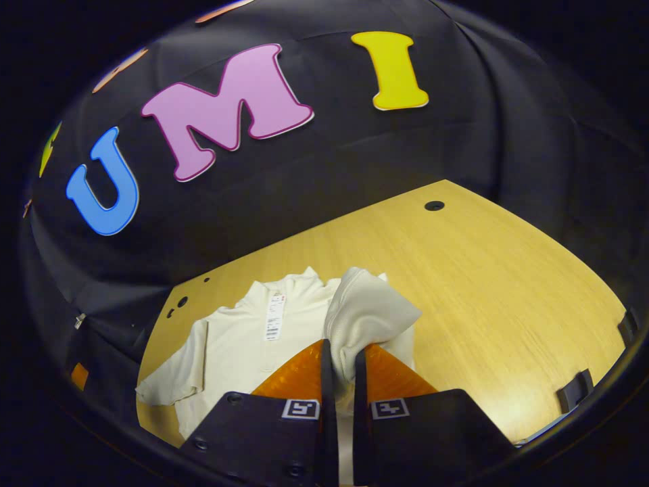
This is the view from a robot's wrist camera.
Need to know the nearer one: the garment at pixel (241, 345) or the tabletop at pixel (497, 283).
the tabletop
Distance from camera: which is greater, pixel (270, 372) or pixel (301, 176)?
pixel (301, 176)
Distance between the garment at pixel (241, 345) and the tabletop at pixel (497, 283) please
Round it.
around 18 inches
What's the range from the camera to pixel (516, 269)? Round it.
around 10 inches
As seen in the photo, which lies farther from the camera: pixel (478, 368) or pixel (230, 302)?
pixel (230, 302)
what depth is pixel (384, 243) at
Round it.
around 18 inches
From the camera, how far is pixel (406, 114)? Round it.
around 18 inches
